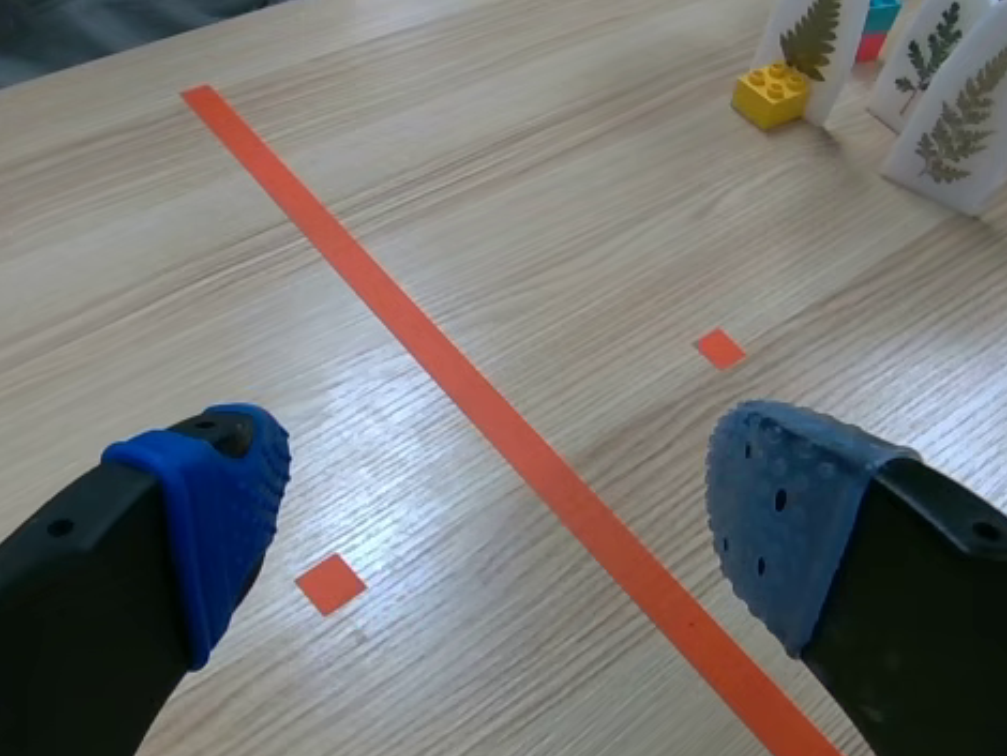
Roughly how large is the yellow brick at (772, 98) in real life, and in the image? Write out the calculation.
Actual size: about 3.6 cm
Edge pixels: (762, 69), (781, 124)
Size in the image = sqrt((781 - 762)^2 + (124 - 69)^2) = 58 px
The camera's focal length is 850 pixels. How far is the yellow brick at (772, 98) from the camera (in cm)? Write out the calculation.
Depth = focal length * actual size / size in the image = 850 * 3.6 / 58 = 52.8 cm
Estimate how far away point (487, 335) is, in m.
0.408
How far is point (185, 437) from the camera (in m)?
0.111
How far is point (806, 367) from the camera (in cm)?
40.5
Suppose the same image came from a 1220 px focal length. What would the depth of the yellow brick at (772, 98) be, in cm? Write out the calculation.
Depth = focal length * actual size / size in the image = 1220 * 3.6 / 58 = 75.7 cm
